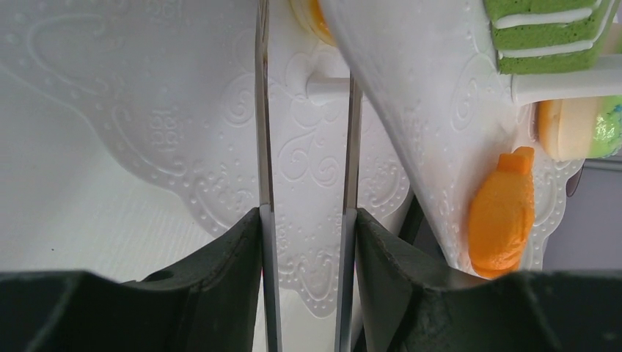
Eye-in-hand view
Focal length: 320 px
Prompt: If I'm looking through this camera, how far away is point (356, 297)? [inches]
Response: 11.5 inches

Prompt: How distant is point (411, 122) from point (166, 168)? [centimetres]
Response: 13.0 centimetres

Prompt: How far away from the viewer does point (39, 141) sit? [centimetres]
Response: 13.5 centimetres

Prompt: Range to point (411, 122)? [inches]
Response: 3.2 inches

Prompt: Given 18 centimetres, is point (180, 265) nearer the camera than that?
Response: Yes

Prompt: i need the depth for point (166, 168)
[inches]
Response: 6.4 inches

